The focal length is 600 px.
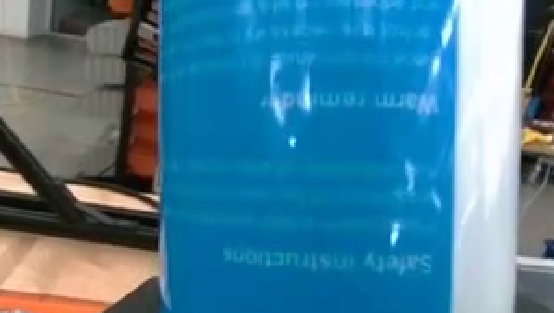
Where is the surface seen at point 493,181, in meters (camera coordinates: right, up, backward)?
(0.024, -0.003, -0.068)

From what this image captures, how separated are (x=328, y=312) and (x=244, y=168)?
1.8cm

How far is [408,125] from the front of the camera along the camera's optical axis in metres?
0.064

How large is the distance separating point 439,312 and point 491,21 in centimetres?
3.2

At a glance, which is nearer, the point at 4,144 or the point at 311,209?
the point at 311,209

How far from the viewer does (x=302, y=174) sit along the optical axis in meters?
0.065

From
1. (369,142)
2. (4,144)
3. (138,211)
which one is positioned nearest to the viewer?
(369,142)

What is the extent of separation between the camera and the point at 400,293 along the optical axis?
6.4 centimetres

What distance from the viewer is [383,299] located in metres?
0.064

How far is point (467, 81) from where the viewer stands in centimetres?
6.6

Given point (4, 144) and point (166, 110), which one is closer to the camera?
point (166, 110)

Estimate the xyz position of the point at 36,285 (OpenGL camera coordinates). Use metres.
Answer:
(-0.239, -0.128, -0.581)

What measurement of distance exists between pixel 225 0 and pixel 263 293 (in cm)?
3.3

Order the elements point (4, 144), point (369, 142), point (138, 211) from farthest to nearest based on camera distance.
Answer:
point (138, 211)
point (4, 144)
point (369, 142)

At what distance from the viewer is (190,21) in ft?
0.237

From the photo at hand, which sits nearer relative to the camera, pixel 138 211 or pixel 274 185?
pixel 274 185

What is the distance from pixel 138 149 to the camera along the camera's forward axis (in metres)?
2.739

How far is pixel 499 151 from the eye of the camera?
0.068 meters

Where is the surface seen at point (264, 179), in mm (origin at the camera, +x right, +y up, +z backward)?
(-1, -3, -66)

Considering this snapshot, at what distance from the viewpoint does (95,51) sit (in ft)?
9.337
